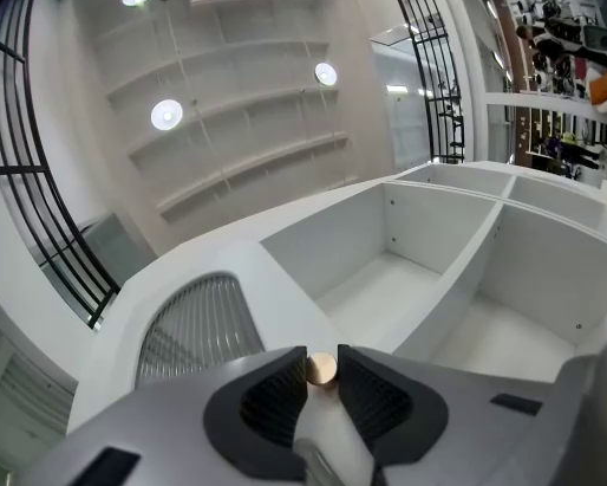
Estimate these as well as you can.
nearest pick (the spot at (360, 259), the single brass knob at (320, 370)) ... single brass knob at (320, 370)
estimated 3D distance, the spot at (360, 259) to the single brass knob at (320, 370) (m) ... 0.455
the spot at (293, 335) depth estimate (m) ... 0.137
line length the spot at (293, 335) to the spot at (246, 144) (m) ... 4.185
